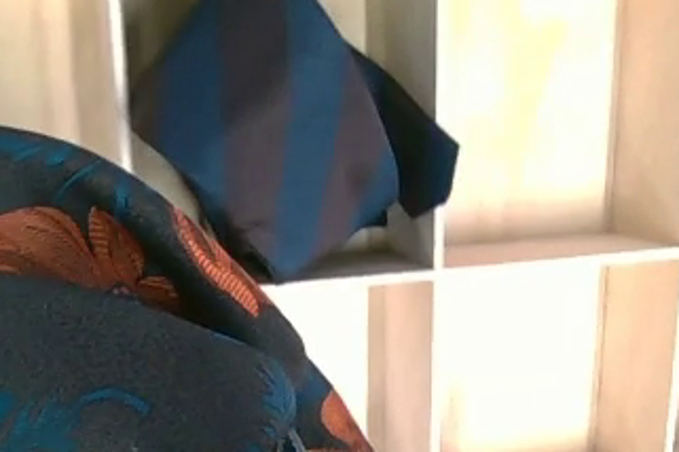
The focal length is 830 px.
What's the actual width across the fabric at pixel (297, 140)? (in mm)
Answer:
88 mm.
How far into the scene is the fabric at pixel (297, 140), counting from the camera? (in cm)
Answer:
24.3 cm.
